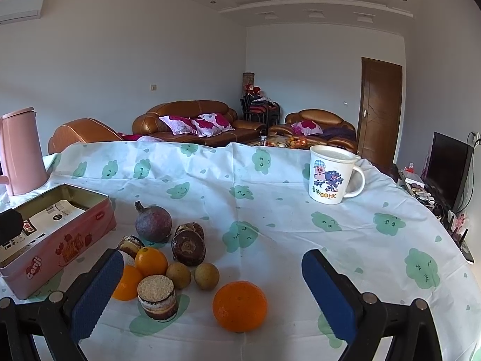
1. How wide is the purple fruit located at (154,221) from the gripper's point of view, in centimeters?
approx. 4.8cm
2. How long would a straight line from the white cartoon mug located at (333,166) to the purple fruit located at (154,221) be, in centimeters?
approx. 30.9cm
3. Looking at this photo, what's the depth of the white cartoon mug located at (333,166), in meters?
approx. 0.339m
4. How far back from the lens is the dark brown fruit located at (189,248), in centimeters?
approx. 23.6cm
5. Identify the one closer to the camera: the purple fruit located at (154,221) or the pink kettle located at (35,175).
the purple fruit
